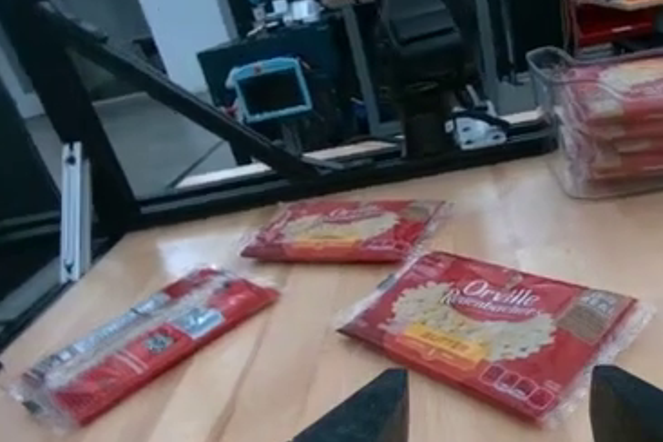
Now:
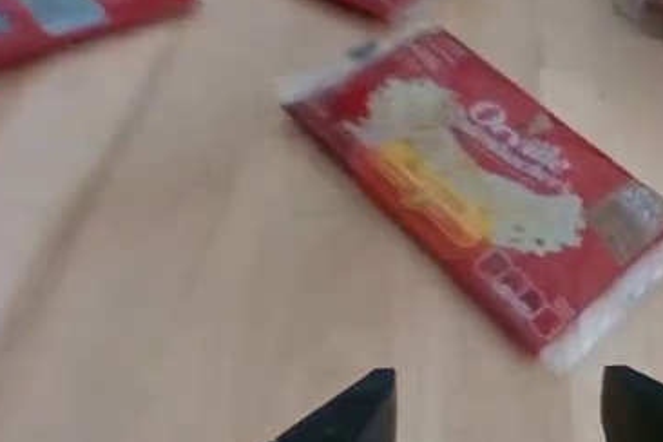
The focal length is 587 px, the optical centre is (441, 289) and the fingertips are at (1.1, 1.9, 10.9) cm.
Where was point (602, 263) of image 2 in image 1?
[575, 348]
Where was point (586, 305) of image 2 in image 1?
[569, 379]
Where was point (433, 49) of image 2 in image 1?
[431, 264]
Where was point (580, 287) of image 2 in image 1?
[561, 368]
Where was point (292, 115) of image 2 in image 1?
[343, 332]
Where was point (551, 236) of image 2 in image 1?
[532, 343]
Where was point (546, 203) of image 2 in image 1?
[525, 325]
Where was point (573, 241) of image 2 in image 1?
[548, 341]
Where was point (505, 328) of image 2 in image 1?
[509, 412]
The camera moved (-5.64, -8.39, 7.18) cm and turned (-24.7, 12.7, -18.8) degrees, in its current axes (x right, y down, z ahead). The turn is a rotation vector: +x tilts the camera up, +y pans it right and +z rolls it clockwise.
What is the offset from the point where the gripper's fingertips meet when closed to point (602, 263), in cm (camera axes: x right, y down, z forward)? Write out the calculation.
In image 1: (575, 348)
Lens distortion: small
With the camera's turn undone = (575, 348) rotated by (24.7, -12.7, 18.8) degrees = (462, 113)
Disparity in y = 113 - 263 = -150 px
Pixels from centre = 113 - 289 = -176 px
Depth = (focal length * move down - pixels from centre * move ahead) / disparity = (587 * (-8.39) - (-176) * 7.18) / (-150) = (-4924.93 - (-1263.68)) / (-150) = -3661.25 / (-150) = 24.4 cm
Right of the camera = (x - centre x) * depth / focal length = (602 - 441) * 24.4 / 587 = 6.7 cm
Down from the camera = (y - centre y) * depth / focal length = (263 - 289) * 24.4 / 587 = -1.1 cm
From the fingertips = (right, down, depth) - fingertips = (6.7, -1.1, 24.4) - (1.1, 1.9, 10.9) = (5.6, -3.0, 13.5) cm
Between the fingers? no
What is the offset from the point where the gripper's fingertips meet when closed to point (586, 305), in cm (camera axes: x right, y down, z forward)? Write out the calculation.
In image 1: (569, 379)
Lens distortion: small
With the camera's turn undone = (569, 379) rotated by (24.7, -12.7, 18.8) degrees = (445, 141)
Disparity in y = 141 - 305 = -164 px
Pixels from centre = 141 - 289 = -148 px
Depth = (focal length * move down - pixels from centre * move ahead) / disparity = (587 * (-8.39) - (-148) * 7.18) / (-164) = (-4924.93 - (-1062.64)) / (-164) = -3862.29 / (-164) = 23.6 cm
Right of the camera = (x - centre x) * depth / focal length = (586 - 441) * 23.6 / 587 = 5.8 cm
Down from the camera = (y - centre y) * depth / focal length = (305 - 289) * 23.6 / 587 = 0.6 cm
From the fingertips = (right, down, depth) - fingertips = (5.8, 0.6, 23.6) - (1.1, 1.9, 10.9) = (4.7, -1.3, 12.7) cm
Between the fingers? no
